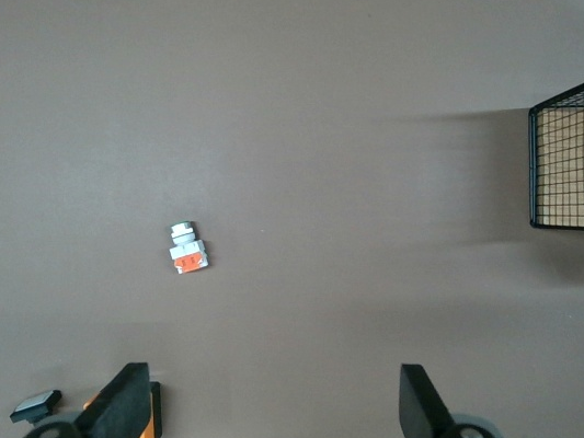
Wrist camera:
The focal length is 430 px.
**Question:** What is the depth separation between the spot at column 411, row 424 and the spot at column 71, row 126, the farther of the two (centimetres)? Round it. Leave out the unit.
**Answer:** 43

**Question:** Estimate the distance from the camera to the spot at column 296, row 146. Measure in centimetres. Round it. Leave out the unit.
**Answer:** 56

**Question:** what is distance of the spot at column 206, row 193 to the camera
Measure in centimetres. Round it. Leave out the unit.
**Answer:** 56

